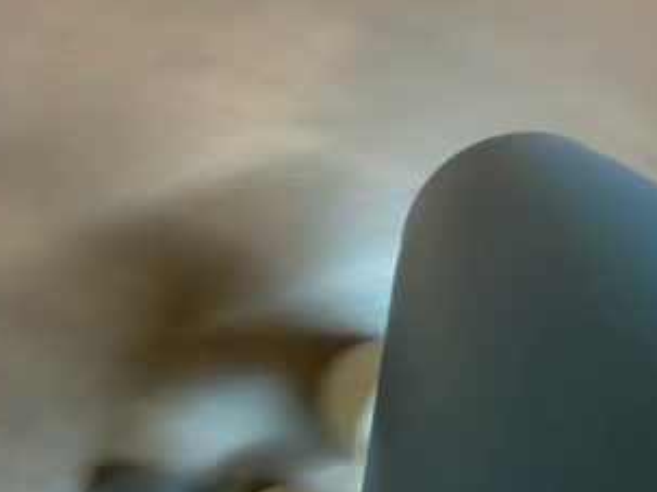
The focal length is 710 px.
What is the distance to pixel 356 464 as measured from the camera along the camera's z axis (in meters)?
0.412

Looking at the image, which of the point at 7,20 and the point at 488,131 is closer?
the point at 7,20

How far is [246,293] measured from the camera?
15.97 inches

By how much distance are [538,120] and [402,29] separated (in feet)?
0.338

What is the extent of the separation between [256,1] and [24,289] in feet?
0.680

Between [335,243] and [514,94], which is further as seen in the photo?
[514,94]

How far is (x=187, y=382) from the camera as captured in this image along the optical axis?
0.396 meters

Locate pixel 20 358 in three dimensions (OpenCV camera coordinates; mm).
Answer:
(-165, 61, 380)

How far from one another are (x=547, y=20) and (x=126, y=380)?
33.8cm

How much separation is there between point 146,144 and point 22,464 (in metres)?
0.187

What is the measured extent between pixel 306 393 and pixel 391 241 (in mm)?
103

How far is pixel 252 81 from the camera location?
1.362 ft

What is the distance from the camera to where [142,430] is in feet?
1.278

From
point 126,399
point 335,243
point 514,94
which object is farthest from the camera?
point 514,94

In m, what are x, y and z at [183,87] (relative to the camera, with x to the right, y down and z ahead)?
(-0.081, -0.088, 0.407)

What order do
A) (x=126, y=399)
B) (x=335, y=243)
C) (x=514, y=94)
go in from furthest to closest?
(x=514, y=94), (x=335, y=243), (x=126, y=399)

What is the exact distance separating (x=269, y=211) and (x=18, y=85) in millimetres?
149

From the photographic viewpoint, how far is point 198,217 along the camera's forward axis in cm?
40.4

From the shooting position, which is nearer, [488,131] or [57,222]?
[57,222]

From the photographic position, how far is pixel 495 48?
0.446 m

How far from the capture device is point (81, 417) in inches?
15.11

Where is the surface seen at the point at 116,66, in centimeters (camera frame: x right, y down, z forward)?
(-11.7, -9.8, 40.1)

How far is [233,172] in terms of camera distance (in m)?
0.409
